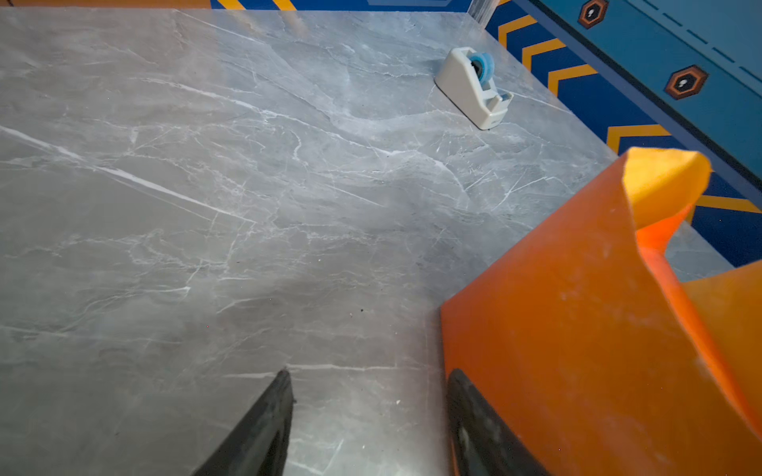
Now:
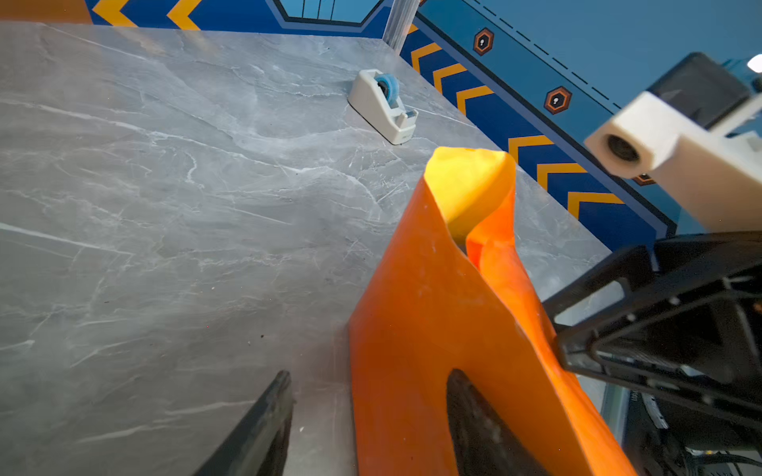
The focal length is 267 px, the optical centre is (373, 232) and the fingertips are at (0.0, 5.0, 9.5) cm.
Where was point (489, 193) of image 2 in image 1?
[659, 197]
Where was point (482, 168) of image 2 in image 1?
[660, 170]
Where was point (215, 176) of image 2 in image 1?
[316, 155]
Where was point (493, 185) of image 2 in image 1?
[666, 188]
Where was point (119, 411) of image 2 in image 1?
[252, 356]
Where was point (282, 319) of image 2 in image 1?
[378, 296]
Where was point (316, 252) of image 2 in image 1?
[407, 236]
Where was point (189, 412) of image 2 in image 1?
[305, 368]
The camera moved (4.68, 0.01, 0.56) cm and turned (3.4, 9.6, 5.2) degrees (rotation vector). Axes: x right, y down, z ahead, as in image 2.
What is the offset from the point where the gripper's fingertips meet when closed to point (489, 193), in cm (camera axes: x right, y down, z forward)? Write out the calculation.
Same point in image 1: (659, 197)
Lens distortion: small
With the camera's turn undone = (659, 197) rotated by (-3.4, -9.6, -5.2) degrees = (572, 197)
Shift in x = 572 - 489 = 83 px
Pixels from centre = 572 - 373 = 199 px
Depth = (focal length · move right - pixels from centre · move ahead) / shift = (267 · 4.68 - 199 · 0.56) / 83 = (1249.56 - 111.44) / 83 = 1138.12 / 83 = 13.7 cm
Right of the camera = (x - centre x) · depth / focal length = (489 - 373) · 13.7 / 267 = 6.0 cm
Down from the camera = (y - centre y) · depth / focal length = (193 - 232) · 13.7 / 267 = -2.0 cm
From the fingertips = (right, down, depth) - fingertips = (6.0, -2.0, 13.7) - (0.0, 5.0, 9.5) = (6.0, -7.0, 4.2) cm
Between the fingers? no
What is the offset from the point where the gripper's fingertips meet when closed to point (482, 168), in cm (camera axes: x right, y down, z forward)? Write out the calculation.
Same point in image 1: (660, 170)
Lens distortion: small
With the camera's turn undone = (660, 170) rotated by (-3.4, -9.6, -5.2) degrees = (570, 174)
Shift in x = 570 - 482 = 88 px
Pixels from centre = 570 - 373 = 197 px
Depth = (focal length · move right - pixels from centre · move ahead) / shift = (267 · 4.68 - 197 · 0.56) / 88 = (1249.56 - 110.32) / 88 = 1139.24 / 88 = 12.9 cm
Right of the camera ≈ 5.3 cm
Down from the camera ≈ -2.9 cm
From the fingertips = (right, down, depth) - fingertips = (5.3, -2.9, 12.9) - (0.0, 5.0, 9.5) = (5.3, -7.9, 3.4) cm
Between the fingers? no
